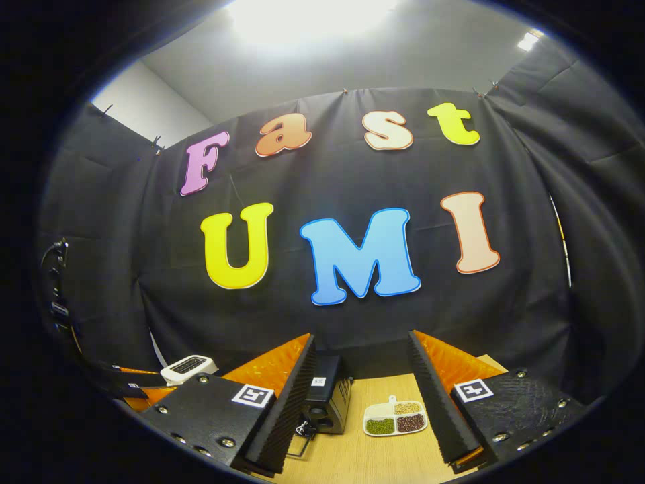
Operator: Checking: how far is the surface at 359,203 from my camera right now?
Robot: approx. 25in
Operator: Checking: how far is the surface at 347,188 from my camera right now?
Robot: approx. 26in
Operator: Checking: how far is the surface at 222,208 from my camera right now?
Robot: approx. 29in
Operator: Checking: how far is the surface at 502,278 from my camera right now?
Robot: approx. 20in
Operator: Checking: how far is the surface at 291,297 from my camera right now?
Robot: approx. 26in
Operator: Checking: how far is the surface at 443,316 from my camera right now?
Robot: approx. 22in
